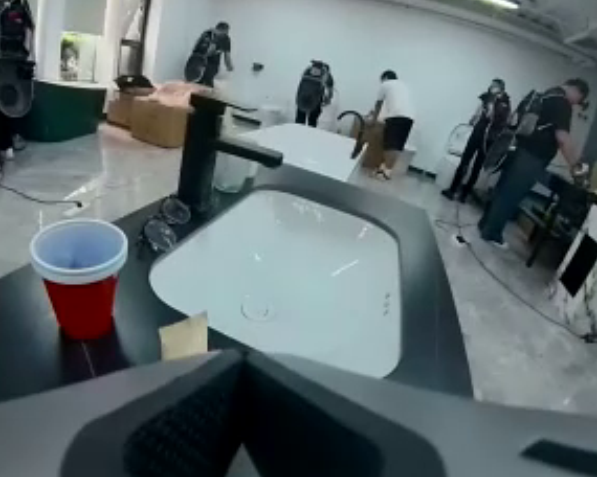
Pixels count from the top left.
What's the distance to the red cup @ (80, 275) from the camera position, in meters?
About 0.195 m.
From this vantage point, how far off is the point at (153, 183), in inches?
About 88.8 in.
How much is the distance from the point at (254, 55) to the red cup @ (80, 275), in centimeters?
About 550.2 cm.
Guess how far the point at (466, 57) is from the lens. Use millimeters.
About 4037 mm.
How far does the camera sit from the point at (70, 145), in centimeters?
About 243.1 cm.
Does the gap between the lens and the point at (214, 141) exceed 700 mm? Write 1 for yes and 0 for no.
0
